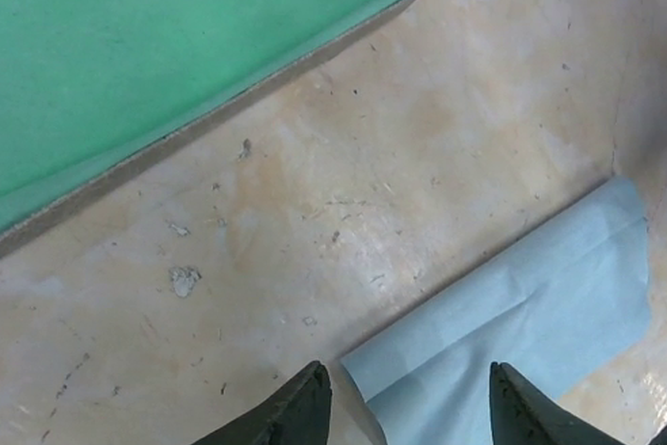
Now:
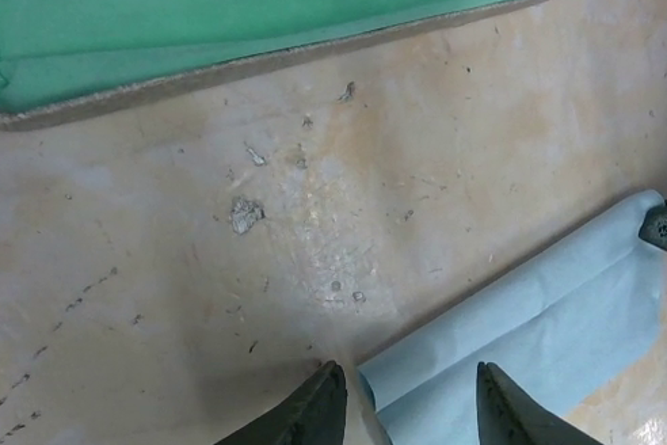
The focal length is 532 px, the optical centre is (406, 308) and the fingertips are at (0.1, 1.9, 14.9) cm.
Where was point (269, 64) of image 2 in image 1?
[156, 153]
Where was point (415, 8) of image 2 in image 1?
[271, 64]
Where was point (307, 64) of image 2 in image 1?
[200, 139]
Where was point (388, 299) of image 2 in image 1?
[338, 316]
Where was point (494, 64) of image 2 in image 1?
[380, 78]
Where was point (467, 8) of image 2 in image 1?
[320, 45]
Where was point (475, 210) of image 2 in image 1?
[401, 214]
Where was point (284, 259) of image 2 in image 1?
[229, 308]
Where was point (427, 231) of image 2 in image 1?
[358, 245]
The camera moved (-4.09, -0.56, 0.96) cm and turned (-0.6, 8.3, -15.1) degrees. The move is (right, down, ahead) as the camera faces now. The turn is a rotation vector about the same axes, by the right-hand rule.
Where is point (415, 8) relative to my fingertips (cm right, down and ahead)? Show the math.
Match in image 1: (271, 64)
Lens distortion: small
Corrected for the turn = (271, 64) rotated by (0.6, -8.3, 15.1) degrees = (259, 9)
Parallax in x = 259 − 415 = -156 px
Pixels from centre = 259 − 406 = -147 px
Depth = (focal length × move right − pixels from centre × move ahead) / parallax = (532 × (-4.09) − (-147) × 0.96) / (-156) = (-2175.88 − (-141.12)) / (-156) = -2034.76 / (-156) = 13.0 cm
Right of the camera = (x − centre x) × depth / focal length = (415 − 406) × 13.0 / 532 = 0.2 cm
Down from the camera = (y − centre y) × depth / focal length = (8 − 308) × 13.0 / 532 = -7.3 cm
Offset = (right, down, depth) − fingertips = (0.2, -7.3, 13.0) − (0.1, 1.9, 14.9) = (0.1, -9.2, -1.9) cm
Between the fingers? no
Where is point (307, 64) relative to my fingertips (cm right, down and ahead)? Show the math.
Match in image 1: (200, 139)
Lens distortion: small
Corrected for the turn = (200, 139) rotated by (0.6, -8.3, 15.1) degrees = (163, 60)
Parallax in x = 163 − 307 = -144 px
Pixels from centre = 163 − 406 = -243 px
Depth = (focal length × move right − pixels from centre × move ahead) / parallax = (532 × (-4.09) − (-243) × 0.96) / (-144) = (-2175.88 − (-233.28)) / (-144) = -1942.6 / (-144) = 13.5 cm
Right of the camera = (x − centre x) × depth / focal length = (307 − 406) × 13.5 / 532 = -2.5 cm
Down from the camera = (y − centre y) × depth / focal length = (64 − 308) × 13.5 / 532 = -6.2 cm
Offset = (right, down, depth) − fingertips = (-2.5, -6.2, 13.5) − (0.1, 1.9, 14.9) = (-2.6, -8.1, -1.4) cm
Between the fingers? no
